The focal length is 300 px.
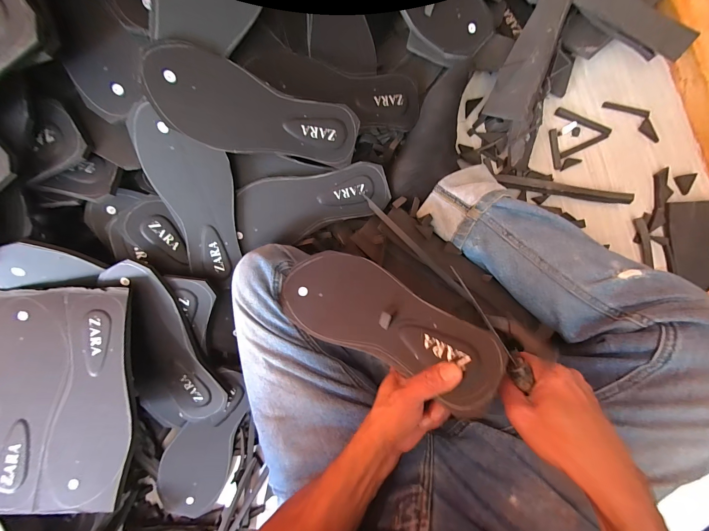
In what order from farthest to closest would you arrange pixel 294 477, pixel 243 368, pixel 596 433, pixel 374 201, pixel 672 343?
pixel 374 201, pixel 243 368, pixel 294 477, pixel 672 343, pixel 596 433

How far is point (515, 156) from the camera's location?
448mm

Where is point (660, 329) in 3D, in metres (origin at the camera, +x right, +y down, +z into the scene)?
(0.296, 0.062, 0.290)

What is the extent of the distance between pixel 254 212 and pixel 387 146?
0.229 meters

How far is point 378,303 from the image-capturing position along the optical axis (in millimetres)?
328

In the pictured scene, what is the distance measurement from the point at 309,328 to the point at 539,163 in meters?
0.434

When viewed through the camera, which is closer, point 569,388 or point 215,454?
point 569,388

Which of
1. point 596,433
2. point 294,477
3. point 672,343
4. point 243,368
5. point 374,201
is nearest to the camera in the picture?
point 596,433

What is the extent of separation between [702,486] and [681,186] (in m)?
0.432

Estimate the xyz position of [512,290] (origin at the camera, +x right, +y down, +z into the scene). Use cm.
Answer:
(20.7, 3.2, 39.1)

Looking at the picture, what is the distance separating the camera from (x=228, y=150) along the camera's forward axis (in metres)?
0.384

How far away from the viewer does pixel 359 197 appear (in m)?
0.438

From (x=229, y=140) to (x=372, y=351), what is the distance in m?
0.313

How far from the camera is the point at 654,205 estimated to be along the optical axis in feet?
1.461

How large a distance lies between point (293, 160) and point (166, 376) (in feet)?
1.209

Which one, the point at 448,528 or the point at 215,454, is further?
the point at 215,454

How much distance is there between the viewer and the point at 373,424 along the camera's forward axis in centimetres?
29.3

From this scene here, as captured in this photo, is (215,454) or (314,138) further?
(215,454)

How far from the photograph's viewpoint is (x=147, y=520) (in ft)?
1.634

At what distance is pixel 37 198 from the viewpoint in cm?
37.8

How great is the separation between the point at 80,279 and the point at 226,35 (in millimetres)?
355

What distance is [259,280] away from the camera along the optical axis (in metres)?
0.366

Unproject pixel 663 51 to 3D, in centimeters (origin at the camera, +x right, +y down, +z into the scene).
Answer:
(42.5, -29.5, 41.2)
